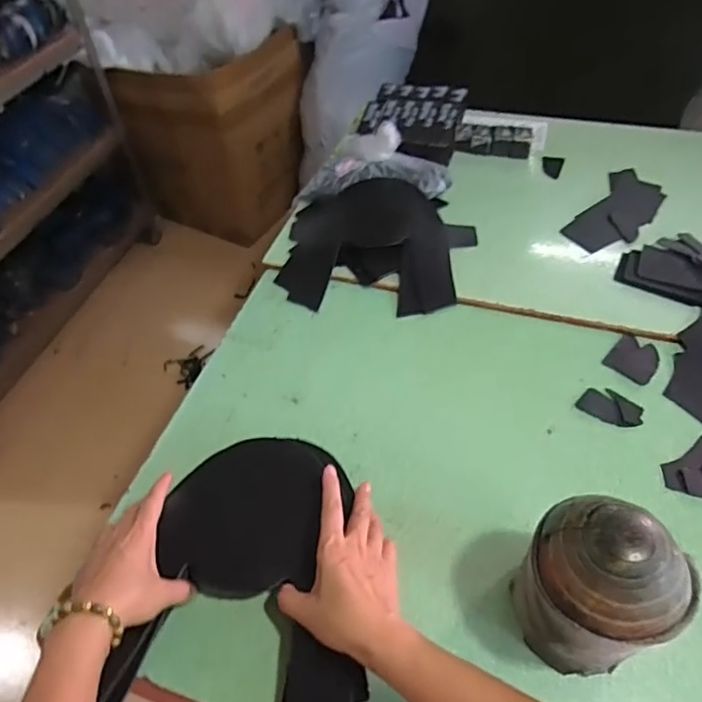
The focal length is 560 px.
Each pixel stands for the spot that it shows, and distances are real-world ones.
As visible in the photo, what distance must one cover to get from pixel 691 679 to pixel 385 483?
1.001ft

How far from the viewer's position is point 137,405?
1.679 metres

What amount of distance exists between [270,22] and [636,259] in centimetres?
147.0

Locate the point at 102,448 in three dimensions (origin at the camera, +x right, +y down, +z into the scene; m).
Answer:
(-0.716, 0.282, 1.596)

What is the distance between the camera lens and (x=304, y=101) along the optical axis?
1.844 meters

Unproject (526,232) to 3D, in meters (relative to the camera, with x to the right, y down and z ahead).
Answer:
(0.264, -0.179, 0.842)

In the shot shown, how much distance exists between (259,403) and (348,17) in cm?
158.9

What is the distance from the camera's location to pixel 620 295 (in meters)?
0.729

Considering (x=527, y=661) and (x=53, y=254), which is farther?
(x=53, y=254)

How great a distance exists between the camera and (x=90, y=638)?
0.387 meters

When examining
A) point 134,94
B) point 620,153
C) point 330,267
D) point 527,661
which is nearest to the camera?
point 527,661

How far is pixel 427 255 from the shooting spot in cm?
77.8

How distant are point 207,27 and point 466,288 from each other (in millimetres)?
1226

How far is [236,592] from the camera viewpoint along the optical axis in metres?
0.519

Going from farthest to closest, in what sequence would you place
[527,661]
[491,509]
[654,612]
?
1. [491,509]
2. [527,661]
3. [654,612]

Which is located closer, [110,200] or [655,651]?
[655,651]

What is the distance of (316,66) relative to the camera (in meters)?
1.767

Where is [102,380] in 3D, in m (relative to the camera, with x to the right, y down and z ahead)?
(-0.752, 0.089, 1.680)

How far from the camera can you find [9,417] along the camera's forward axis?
152.8 cm

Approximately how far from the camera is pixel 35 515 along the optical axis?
4.695 feet

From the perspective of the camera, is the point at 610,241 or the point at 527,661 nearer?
the point at 527,661

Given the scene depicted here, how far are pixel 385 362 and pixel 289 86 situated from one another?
1463 mm

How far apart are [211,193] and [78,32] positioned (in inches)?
21.33
